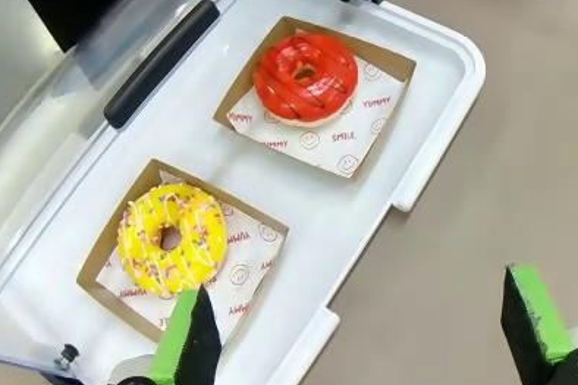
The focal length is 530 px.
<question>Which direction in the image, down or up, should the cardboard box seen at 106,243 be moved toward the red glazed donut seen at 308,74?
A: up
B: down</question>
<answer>A</answer>
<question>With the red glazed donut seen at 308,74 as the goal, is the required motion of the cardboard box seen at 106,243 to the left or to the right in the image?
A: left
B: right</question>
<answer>B</answer>
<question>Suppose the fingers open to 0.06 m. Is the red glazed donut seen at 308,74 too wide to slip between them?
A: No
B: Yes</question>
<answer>B</answer>
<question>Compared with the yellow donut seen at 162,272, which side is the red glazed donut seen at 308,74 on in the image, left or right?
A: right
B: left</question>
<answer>A</answer>
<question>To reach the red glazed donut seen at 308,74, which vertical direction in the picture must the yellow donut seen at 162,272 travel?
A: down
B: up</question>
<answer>B</answer>
